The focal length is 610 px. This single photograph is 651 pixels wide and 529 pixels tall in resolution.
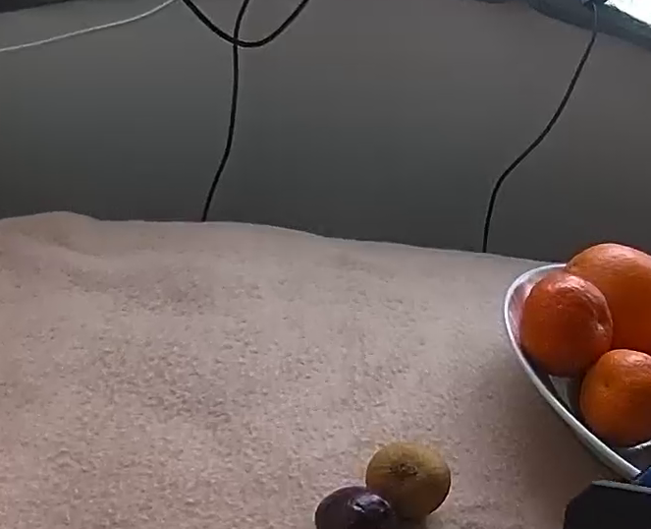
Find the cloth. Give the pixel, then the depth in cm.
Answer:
[3, 461], 17.6 cm

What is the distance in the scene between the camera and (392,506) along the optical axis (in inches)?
6.97

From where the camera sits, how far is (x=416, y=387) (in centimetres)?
24.6

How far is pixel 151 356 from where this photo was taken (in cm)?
23.5

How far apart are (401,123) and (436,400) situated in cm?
28.8

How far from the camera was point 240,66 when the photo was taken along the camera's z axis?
1.418ft

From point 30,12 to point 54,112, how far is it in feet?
0.274

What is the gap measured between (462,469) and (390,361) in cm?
6.3

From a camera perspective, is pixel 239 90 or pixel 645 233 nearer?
pixel 239 90

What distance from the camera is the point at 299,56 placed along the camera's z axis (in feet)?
1.431

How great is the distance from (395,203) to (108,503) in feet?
1.241

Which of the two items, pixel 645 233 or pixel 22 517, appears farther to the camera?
pixel 645 233

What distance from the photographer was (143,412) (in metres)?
0.209

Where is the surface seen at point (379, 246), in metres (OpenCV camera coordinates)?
(0.032, -0.011, 0.359)

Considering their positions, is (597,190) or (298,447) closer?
(298,447)

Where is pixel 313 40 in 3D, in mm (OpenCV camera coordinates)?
(-12, -169, 432)

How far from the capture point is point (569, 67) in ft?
1.548

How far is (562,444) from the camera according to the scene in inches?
9.12
